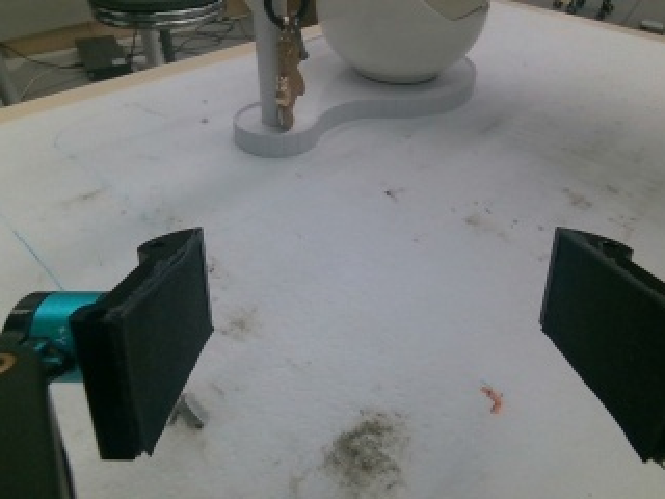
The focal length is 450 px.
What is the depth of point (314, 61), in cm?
40.4
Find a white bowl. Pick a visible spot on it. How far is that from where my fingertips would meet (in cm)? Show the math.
Where the fingertips would meet: at (375, 279), depth ≈ 11.4 cm
White bowl: at (400, 38), depth ≈ 32.0 cm
Forward = object depth - fingertip depth = 32.0 - 11.4 = 20.6 cm
Right of the fingertips ≈ 3.5 cm
Down from the fingertips ≈ -15.8 cm
Distance = sqrt(forward^2 + right^2 + down^2) = sqrt(20.6^2 + 3.5^2 + (-15.8)^2) = 26.2 cm
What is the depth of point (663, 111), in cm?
39.0
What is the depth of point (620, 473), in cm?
15.4
